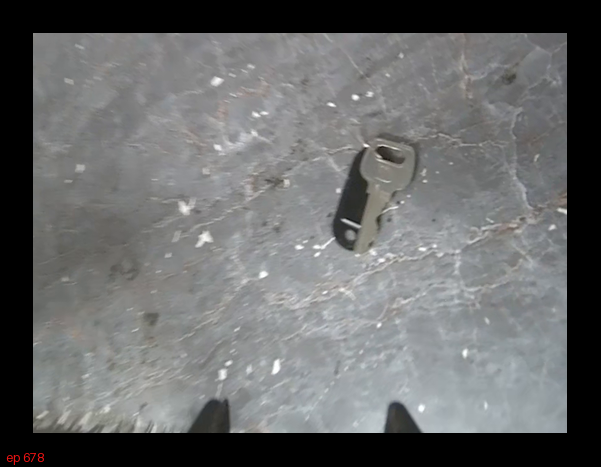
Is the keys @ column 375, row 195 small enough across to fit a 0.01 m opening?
No
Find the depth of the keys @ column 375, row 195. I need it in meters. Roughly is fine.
0.20 m or so.
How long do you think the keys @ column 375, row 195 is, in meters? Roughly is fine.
Maybe 0.06 m.
